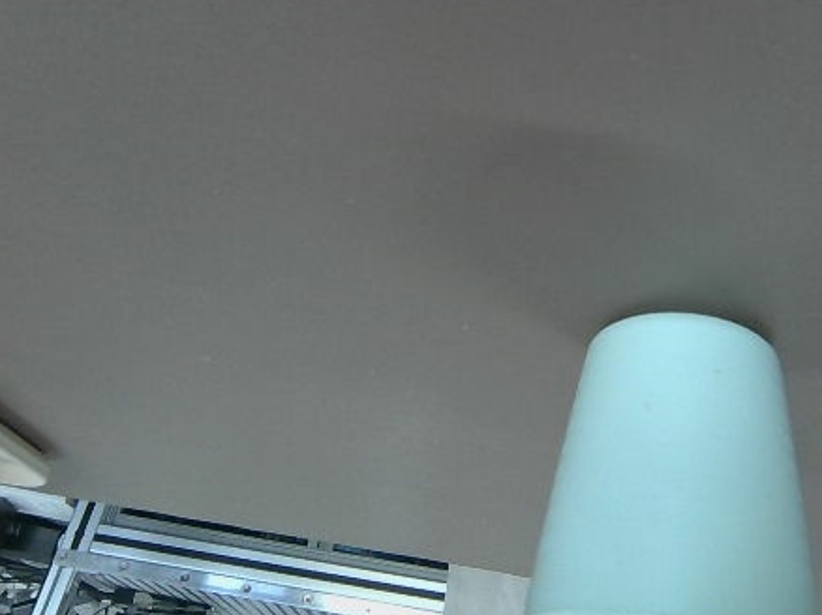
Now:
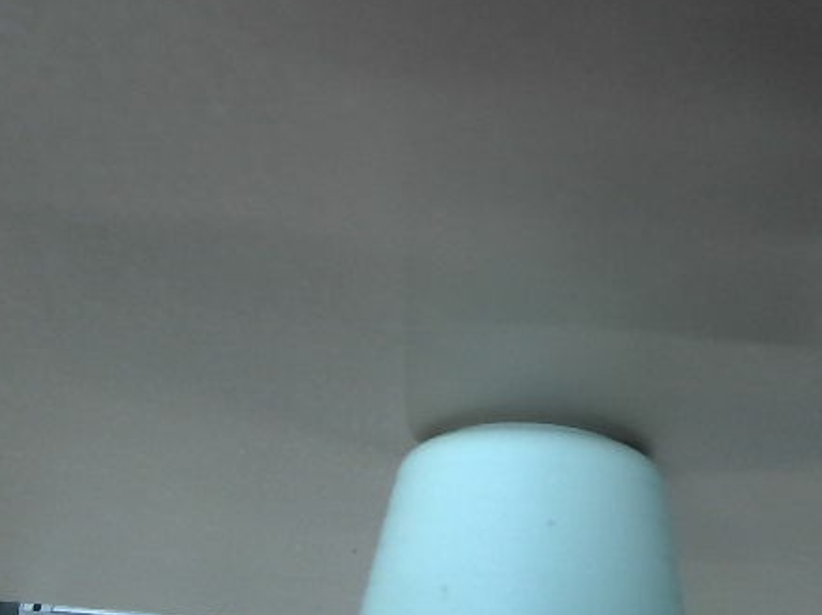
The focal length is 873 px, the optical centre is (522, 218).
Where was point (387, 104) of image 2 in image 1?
[716, 62]
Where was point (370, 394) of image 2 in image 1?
[587, 277]
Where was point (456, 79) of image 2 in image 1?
[762, 52]
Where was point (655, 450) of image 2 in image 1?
[770, 346]
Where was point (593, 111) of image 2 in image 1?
out of view
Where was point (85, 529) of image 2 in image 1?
[266, 409]
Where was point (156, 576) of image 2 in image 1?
[283, 474]
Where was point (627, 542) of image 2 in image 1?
[759, 393]
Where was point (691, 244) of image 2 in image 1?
out of view
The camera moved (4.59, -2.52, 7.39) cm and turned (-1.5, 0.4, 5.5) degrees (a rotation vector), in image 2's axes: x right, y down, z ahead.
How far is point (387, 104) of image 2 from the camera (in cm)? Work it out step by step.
Same point in image 1: (716, 62)
Lens distortion: small
Corrected for the turn = (716, 62) rotated by (1.5, -0.4, -5.5) degrees = (694, 21)
Disparity in x = 694 - 387 = 307 px
Pixels from centre = 694 - 522 = 172 px
Depth = (focal length * move right - pixels from centre * move ahead) / disparity = (873 * 4.59 - 172 * 7.39) / 307 = (4007.07 - 1271.08) / 307 = 2735.99 / 307 = 8.9 cm
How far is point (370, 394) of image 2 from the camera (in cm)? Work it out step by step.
Same point in image 1: (587, 277)
Lens distortion: small
Corrected for the turn = (587, 277) rotated by (1.5, -0.4, -5.5) degrees = (585, 248)
Disparity in x = 585 - 370 = 215 px
Pixels from centre = 585 - 522 = 63 px
Depth = (focal length * move right - pixels from centre * move ahead) / disparity = (873 * 4.59 - 63 * 7.39) / 215 = (4007.07 - 465.57) / 215 = 3541.5 / 215 = 16.5 cm
